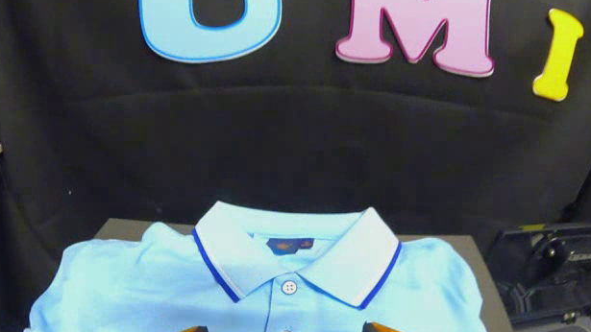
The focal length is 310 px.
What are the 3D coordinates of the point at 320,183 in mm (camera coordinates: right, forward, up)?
(61, 761, -48)

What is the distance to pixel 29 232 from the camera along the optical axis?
0.64m

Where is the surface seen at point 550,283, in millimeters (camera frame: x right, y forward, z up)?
(348, 290, -163)

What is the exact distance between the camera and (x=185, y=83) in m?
0.61

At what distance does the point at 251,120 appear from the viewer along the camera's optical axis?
67.3 centimetres

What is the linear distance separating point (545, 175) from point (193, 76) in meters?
0.98

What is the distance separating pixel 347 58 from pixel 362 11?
0.12 meters

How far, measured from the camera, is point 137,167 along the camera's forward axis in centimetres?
72.0

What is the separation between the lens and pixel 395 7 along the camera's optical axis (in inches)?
21.34

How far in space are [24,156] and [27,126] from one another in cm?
9.5

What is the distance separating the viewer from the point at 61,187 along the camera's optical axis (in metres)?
0.73

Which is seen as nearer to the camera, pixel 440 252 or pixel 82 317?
pixel 82 317

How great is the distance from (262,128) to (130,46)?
358mm

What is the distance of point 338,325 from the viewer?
162mm

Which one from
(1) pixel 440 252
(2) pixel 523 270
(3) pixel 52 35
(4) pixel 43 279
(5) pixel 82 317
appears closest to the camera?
(5) pixel 82 317

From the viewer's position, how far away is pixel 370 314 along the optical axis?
169mm

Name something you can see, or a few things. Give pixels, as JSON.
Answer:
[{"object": "dark board", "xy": [124, 229]}]

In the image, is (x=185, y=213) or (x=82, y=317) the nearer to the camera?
(x=82, y=317)
